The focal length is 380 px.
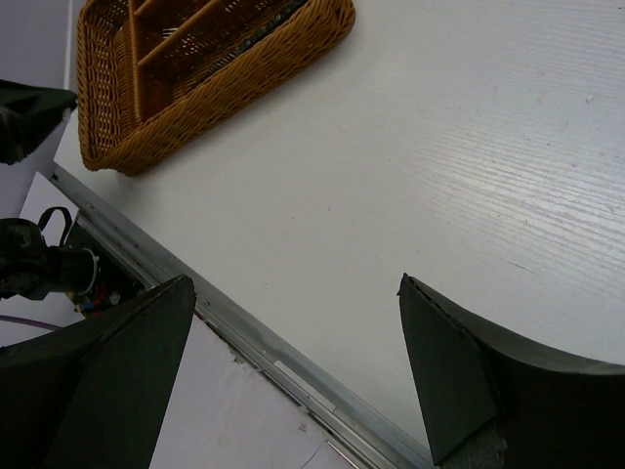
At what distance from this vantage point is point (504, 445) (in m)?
0.07

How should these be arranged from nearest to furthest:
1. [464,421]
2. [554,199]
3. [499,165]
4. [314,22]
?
[464,421], [554,199], [499,165], [314,22]

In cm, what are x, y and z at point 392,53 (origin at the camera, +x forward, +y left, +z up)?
(36.0, -7.5, 17.7)

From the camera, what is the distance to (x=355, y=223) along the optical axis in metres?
0.35

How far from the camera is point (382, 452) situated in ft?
1.01

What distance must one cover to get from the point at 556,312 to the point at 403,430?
0.476ft

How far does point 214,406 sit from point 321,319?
0.16 m

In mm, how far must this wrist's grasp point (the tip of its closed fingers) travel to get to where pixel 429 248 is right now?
193

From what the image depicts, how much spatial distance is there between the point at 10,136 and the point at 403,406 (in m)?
0.44

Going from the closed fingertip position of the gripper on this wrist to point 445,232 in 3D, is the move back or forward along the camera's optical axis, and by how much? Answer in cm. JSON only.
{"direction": "forward", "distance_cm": 16.0}

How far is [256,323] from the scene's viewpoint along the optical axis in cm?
39.5

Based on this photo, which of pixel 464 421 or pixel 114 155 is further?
pixel 114 155

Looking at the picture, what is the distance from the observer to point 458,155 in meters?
0.31

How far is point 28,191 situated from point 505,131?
803mm

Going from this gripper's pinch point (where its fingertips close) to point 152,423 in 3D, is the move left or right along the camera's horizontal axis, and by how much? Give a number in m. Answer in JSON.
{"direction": "left", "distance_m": 0.040}

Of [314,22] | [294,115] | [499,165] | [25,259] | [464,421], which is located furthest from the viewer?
[25,259]

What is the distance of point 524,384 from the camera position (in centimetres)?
6.2

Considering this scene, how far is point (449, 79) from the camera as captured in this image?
32.7 centimetres

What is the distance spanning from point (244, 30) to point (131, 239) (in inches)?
12.48

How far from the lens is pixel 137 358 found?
3.96 inches

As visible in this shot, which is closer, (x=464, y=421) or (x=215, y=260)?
(x=464, y=421)

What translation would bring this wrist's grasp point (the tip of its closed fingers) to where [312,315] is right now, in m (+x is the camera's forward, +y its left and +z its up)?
(0.211, -0.006, -0.054)

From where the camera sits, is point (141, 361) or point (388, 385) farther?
point (388, 385)

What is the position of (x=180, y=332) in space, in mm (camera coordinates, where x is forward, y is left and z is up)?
(133, 46, -32)

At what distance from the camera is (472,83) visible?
316 mm

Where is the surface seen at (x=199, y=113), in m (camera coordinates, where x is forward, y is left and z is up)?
(0.440, 0.131, 0.146)
